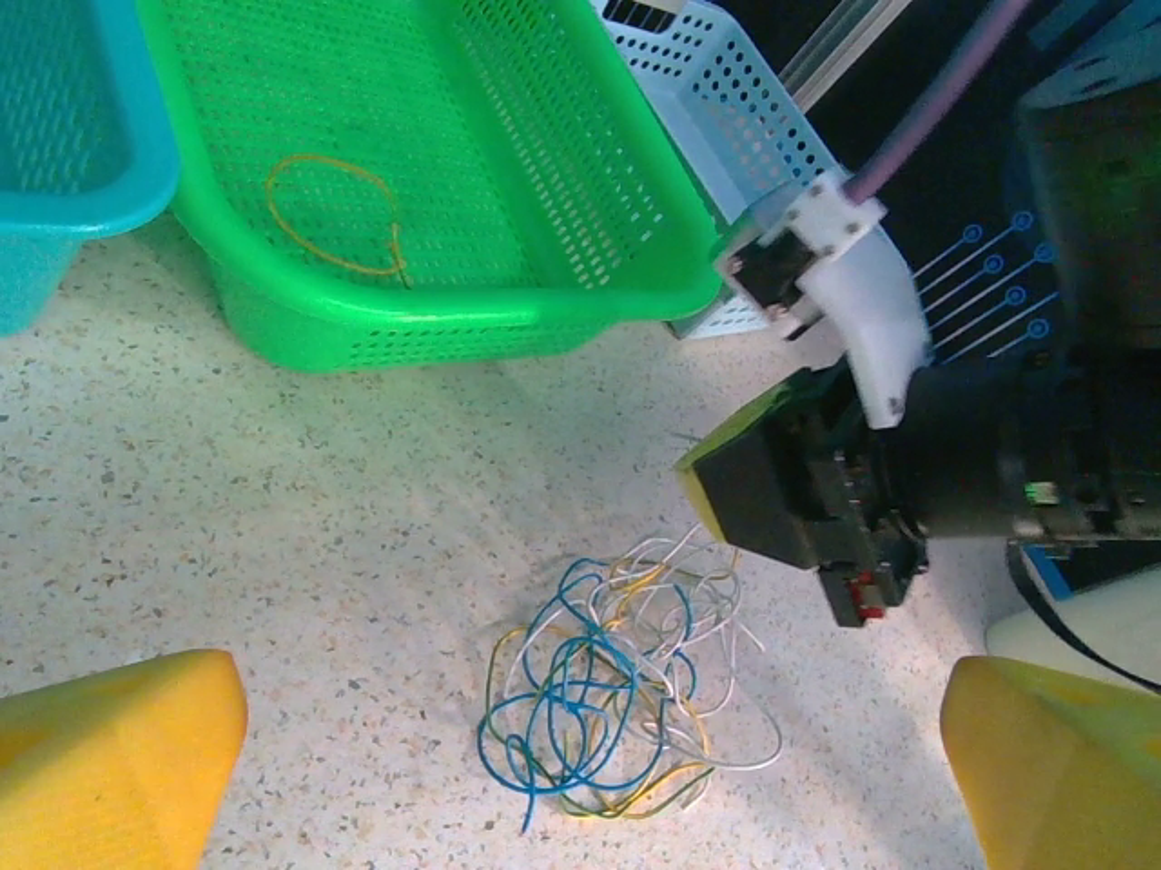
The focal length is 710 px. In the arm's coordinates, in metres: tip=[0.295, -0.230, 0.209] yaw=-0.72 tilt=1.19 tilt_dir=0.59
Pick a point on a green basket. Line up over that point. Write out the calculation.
Green basket: pixel (550, 216)
Going straight down, the gripper lands at: (263, 839)
Offset right in the image ~ 0.074 m
Offset up in the image ~ 0.344 m
Image right, in the arm's axes = (cos(yaw), sin(yaw)) = (cos(-0.72), sin(-0.72)) = (0.752, -0.659)
Image up, in the arm's axes = (-sin(yaw), cos(yaw)) = (0.659, 0.752)
Move = offset right * image right + offset up * image up = 0.074 * (0.752, -0.659) + 0.344 * (0.659, 0.752) = (0.282, 0.210) m
Goal = tip + move = (0.295, -0.230) + (0.282, 0.210) = (0.577, -0.020) m
Length of the move = sqrt(0.282**2 + 0.210**2) = 0.352 m
Lined up to begin with (within 0.02 m)? 0.352 >= 0.02, so no
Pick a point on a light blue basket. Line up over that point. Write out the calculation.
Light blue basket: pixel (91, 164)
Going straight down, the gripper lands at: (263, 839)
Offset right in the image ~ -0.119 m
Offset up in the image ~ 0.174 m
Image right, in the arm's axes = (cos(yaw), sin(yaw)) = (cos(-0.72), sin(-0.72)) = (0.752, -0.659)
Image up, in the arm's axes = (-sin(yaw), cos(yaw)) = (0.659, 0.752)
Move = offset right * image right + offset up * image up = -0.119 * (0.752, -0.659) + 0.174 * (0.659, 0.752) = (0.025, 0.209) m
Goal = tip + move = (0.295, -0.230) + (0.025, 0.209) = (0.320, -0.021) m
Length of the move = sqrt(0.025**2 + 0.209**2) = 0.210 m
Lined up to begin with (within 0.02 m)? 0.210 >= 0.02, so no
